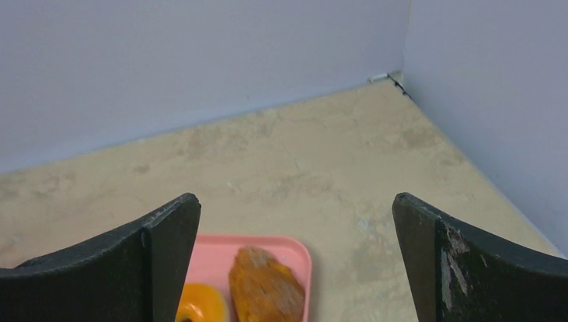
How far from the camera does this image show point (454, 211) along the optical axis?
1.149 feet

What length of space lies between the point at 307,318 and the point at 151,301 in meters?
0.207

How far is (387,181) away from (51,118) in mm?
486

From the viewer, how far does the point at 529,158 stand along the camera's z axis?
0.359 m

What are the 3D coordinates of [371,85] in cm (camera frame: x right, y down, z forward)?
(14.5, -12.5, 55.2)

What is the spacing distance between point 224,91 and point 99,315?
49.1 cm

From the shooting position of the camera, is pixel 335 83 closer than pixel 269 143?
No

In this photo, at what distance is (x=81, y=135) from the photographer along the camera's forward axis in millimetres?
533

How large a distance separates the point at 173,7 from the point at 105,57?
11.9cm

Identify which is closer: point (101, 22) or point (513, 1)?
point (513, 1)

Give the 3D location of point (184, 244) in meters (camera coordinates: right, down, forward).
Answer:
(-0.039, 0.033, 0.133)

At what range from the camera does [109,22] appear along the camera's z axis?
45.3cm

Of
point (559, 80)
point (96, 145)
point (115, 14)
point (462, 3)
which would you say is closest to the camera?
point (559, 80)

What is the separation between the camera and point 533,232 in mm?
320

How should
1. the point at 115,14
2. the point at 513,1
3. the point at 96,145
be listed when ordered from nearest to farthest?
the point at 513,1 → the point at 115,14 → the point at 96,145

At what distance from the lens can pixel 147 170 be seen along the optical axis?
46.6cm

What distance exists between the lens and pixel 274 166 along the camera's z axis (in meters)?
0.439

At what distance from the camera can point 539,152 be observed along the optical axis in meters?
0.345

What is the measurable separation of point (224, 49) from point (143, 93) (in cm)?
13.9

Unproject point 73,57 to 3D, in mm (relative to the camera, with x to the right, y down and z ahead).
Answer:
(-285, -140, 469)

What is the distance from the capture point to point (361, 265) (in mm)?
320

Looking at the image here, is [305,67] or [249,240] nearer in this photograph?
[249,240]

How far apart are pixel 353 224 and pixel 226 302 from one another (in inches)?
5.95
